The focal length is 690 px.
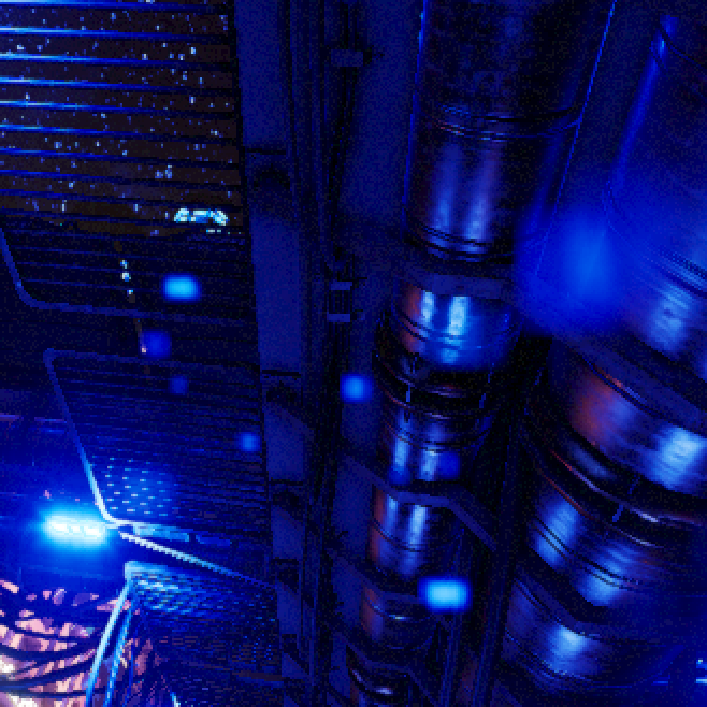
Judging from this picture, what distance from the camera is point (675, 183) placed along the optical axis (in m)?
3.11

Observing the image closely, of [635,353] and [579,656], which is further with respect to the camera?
[579,656]

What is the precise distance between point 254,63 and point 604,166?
7.39 ft

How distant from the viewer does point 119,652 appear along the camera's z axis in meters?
9.18

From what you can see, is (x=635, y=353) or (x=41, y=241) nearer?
(x=635, y=353)

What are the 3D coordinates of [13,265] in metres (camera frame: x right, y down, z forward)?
(-2.94, -0.74, 5.80)

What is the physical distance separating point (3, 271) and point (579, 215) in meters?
13.2

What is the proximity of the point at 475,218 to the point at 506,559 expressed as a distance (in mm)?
2353

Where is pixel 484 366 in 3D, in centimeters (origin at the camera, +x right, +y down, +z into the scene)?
(82, 11, 452)

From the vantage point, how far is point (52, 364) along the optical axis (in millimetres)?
6558

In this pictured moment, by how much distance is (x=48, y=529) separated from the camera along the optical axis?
44.4 feet

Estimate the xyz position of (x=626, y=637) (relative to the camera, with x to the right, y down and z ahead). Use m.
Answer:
(1.77, 1.87, 4.51)

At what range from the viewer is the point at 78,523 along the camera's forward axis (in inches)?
351

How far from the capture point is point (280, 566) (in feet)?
26.0

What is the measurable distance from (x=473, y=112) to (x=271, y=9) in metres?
1.45

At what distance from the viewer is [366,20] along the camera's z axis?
4.14 meters

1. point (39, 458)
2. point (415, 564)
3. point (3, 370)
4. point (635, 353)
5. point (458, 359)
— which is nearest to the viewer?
point (635, 353)

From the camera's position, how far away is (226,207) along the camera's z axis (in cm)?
529

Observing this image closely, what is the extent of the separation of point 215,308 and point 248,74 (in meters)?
10.5

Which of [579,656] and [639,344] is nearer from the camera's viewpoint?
[639,344]

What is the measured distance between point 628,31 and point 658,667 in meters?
4.41

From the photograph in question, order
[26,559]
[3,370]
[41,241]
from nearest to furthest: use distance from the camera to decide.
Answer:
[26,559] → [41,241] → [3,370]

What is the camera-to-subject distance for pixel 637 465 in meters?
3.85
